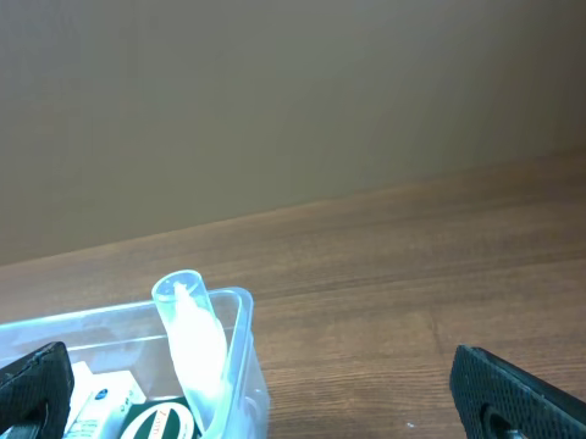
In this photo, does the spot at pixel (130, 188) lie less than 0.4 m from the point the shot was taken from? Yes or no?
no
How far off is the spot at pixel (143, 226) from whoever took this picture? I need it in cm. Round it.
66 cm.
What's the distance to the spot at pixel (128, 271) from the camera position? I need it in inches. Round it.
I'd say 22 in.
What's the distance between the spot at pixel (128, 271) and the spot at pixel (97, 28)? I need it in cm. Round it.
approx 34 cm
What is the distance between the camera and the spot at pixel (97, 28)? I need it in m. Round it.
Estimated at 0.51 m.
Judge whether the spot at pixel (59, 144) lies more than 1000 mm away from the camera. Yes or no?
no
